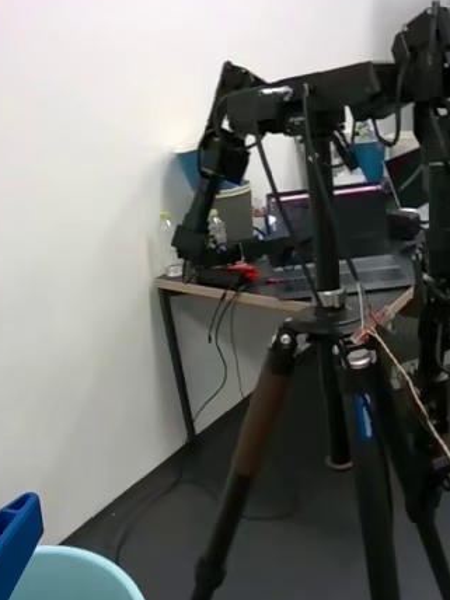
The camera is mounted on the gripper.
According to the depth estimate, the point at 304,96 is 0.6 m from the camera.
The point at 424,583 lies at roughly 1.4 m from the camera.
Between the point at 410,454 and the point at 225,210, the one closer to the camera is the point at 410,454.
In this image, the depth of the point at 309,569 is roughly 1.5 m.
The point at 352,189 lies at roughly 1.7 m from the camera.
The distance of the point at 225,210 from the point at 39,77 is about 0.6 m.
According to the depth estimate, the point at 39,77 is 1.5 m from the camera.
